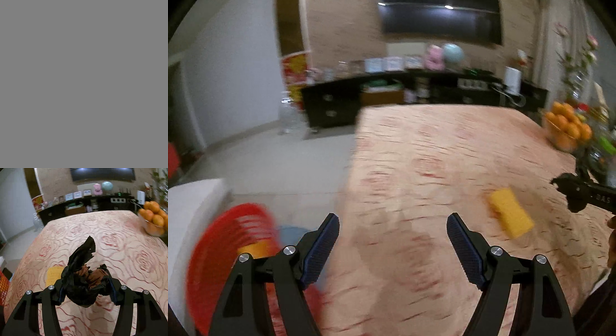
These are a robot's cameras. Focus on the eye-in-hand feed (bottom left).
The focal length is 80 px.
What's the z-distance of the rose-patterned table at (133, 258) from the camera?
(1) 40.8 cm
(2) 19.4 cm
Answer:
(2)
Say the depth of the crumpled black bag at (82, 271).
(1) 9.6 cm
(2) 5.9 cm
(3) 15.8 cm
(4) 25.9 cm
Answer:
(1)
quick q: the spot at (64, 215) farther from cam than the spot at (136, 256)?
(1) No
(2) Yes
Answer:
(2)
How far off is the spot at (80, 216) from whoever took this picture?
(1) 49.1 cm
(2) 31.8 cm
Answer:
(1)
